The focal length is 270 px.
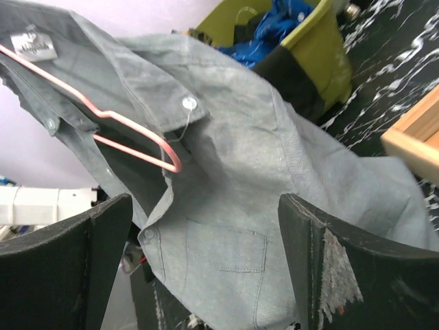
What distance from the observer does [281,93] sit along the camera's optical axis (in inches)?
14.22

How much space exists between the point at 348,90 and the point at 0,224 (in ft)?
1.992

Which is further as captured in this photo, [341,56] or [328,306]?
[341,56]

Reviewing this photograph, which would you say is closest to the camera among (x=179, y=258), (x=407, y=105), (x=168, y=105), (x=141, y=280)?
(x=168, y=105)

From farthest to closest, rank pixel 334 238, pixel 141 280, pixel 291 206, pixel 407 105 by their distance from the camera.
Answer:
pixel 141 280 > pixel 407 105 > pixel 291 206 > pixel 334 238

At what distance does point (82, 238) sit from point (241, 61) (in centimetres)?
51.3

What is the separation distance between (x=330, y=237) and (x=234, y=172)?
0.453 feet

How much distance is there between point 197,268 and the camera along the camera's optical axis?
28.1 centimetres

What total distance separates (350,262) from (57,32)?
0.270m

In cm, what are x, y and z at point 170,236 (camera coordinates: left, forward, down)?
(5.5, 30.1, 7.6)

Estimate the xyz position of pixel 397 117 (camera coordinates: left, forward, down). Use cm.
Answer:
(-24.8, 37.2, -7.0)

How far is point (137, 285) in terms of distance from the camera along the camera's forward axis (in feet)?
1.726

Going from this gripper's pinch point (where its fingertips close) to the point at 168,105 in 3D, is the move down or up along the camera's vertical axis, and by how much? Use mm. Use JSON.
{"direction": "up", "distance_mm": 63}

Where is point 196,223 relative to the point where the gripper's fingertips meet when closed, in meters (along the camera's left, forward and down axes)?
(0.017, 0.134, 0.041)

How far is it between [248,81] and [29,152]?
725 mm

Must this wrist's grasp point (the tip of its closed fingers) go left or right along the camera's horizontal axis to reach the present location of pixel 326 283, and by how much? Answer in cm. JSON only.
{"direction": "right", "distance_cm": 4.3}

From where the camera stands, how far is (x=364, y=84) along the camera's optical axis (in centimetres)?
44.3

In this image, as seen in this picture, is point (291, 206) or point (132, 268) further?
point (132, 268)

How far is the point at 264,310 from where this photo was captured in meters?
0.226

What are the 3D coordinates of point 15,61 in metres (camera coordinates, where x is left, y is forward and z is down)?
(0.185, 0.242, -0.096)

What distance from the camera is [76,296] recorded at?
86 millimetres

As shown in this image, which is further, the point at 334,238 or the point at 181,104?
the point at 181,104

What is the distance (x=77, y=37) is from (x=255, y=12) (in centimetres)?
49.9

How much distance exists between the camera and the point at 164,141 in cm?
18.4

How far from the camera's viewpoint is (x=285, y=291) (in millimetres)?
222

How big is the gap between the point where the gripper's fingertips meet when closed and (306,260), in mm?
64

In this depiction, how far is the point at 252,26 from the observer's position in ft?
2.001
